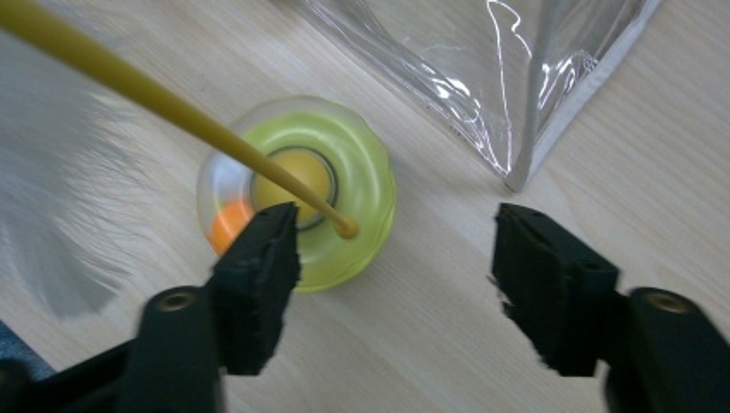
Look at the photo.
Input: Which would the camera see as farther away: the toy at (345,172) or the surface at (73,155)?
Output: The surface at (73,155)
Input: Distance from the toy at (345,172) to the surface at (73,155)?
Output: 0.161 m
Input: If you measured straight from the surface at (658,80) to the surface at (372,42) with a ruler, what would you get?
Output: 0.194 m
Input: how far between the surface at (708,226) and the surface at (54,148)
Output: 0.391 m
